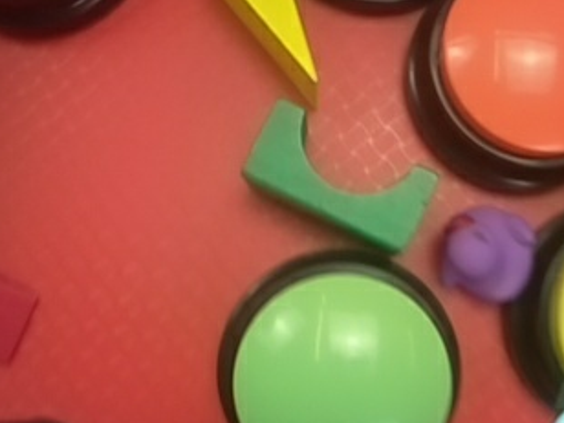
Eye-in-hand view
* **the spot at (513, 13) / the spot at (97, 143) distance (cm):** 15.7
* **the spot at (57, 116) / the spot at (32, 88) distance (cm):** 1.5
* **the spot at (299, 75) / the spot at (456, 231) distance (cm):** 7.8
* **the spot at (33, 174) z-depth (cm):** 23.5
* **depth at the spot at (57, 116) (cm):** 23.8
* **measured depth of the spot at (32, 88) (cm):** 24.0
